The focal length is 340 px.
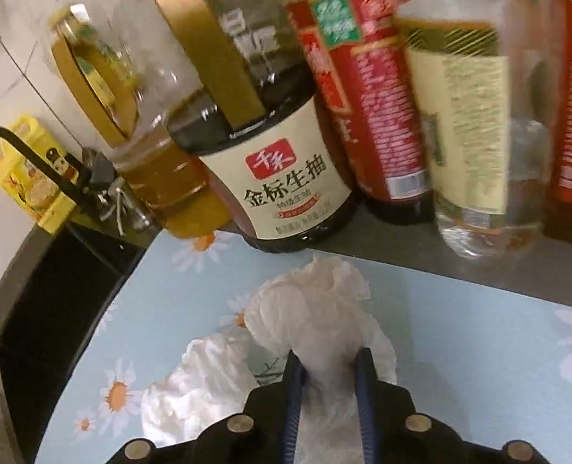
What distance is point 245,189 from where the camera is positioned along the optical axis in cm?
19.8

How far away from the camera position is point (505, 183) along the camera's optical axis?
0.391 ft

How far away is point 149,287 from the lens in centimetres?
29.0

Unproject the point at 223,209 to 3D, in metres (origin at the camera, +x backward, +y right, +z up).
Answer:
(-0.290, -0.055, 0.020)

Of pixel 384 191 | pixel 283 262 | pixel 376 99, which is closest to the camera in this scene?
pixel 376 99

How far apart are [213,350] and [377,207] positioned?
134 millimetres

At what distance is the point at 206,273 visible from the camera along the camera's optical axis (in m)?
0.267

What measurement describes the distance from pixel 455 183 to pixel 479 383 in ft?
0.314

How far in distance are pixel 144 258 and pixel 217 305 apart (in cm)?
13.2

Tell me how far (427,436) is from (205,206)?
0.836 feet

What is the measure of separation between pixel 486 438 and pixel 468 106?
0.141 metres

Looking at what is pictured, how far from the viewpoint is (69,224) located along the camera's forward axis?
1.917 ft

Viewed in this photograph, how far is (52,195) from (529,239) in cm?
73.4

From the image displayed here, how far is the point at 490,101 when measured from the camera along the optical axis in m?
0.095

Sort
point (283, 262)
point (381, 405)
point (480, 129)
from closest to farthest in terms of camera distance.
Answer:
point (381, 405) → point (480, 129) → point (283, 262)

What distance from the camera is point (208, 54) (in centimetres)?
13.9

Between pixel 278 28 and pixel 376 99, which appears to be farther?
pixel 278 28

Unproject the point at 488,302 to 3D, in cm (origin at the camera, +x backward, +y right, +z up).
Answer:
(-15.3, 10.7, -3.5)

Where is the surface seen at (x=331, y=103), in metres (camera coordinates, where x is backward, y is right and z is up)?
(-0.167, 0.022, 0.068)

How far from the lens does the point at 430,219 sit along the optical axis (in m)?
0.204

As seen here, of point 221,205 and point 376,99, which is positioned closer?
point 376,99

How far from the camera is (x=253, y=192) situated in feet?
0.651
